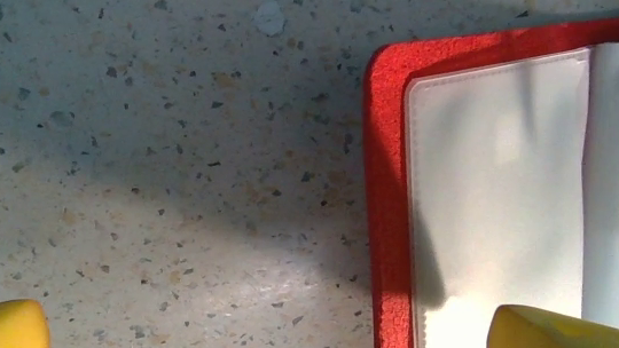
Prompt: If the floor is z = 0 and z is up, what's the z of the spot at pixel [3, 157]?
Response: 0.000 m

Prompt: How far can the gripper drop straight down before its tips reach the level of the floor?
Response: 0.029 m

